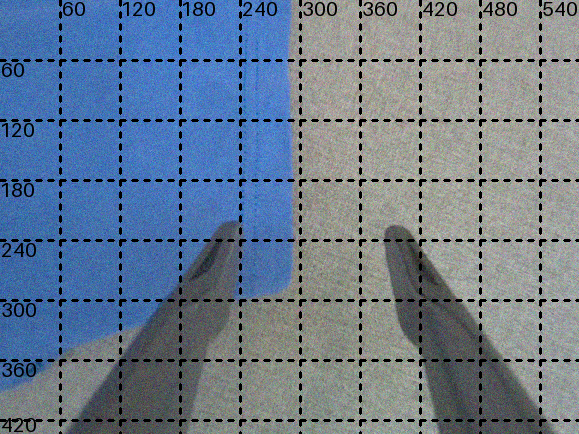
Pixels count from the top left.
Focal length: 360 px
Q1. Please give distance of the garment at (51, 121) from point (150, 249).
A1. roughly 0.063 meters

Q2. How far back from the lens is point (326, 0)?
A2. roughly 0.164 meters

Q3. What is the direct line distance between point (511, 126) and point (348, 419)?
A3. roughly 0.149 meters

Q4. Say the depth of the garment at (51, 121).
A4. roughly 0.136 meters

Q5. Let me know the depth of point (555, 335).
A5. roughly 0.153 meters

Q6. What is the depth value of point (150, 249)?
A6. roughly 0.136 meters

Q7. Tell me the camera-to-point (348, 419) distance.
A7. roughly 0.147 meters

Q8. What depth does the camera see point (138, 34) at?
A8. roughly 0.139 meters

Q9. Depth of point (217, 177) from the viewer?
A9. roughly 0.138 meters

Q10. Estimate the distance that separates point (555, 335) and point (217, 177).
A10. roughly 0.159 meters

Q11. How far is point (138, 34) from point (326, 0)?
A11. roughly 0.087 meters

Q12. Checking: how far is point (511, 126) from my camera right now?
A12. roughly 0.162 meters

